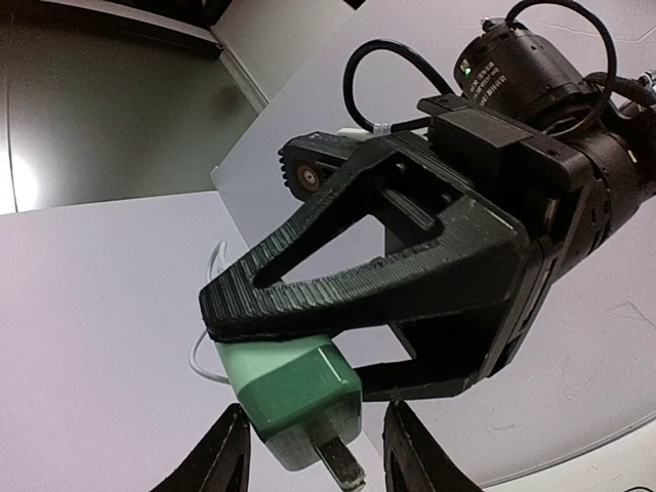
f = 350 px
Right now, the plug is 1.1 in from the gripper tips.
